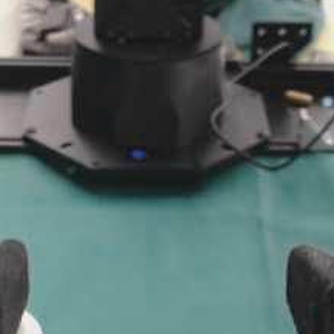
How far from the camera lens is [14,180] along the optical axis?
0.801 meters

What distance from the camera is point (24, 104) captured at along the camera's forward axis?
36.63 inches

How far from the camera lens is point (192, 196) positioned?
2.569 feet

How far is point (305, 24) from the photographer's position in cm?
99.6

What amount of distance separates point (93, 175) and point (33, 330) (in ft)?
0.899

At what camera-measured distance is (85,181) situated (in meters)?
0.798

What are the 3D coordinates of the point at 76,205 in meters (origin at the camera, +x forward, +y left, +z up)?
(0.766, 0.070, -0.029)

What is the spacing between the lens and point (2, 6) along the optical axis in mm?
3037

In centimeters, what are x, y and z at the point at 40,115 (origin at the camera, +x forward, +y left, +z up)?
(86.9, 11.1, 4.6)

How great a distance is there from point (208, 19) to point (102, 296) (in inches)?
12.33

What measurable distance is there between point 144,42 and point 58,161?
122 millimetres

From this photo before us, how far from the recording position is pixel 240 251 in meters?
0.712

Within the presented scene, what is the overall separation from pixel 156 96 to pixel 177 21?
0.066 metres

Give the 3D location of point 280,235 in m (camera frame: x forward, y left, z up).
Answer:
(0.734, -0.084, -0.051)

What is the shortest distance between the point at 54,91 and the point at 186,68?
16.6 cm

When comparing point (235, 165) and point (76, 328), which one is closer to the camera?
point (76, 328)

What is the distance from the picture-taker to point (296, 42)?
0.991m

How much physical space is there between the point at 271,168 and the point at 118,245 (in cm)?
16.0

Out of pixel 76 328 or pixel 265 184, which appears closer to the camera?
pixel 76 328

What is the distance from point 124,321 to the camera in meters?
0.633
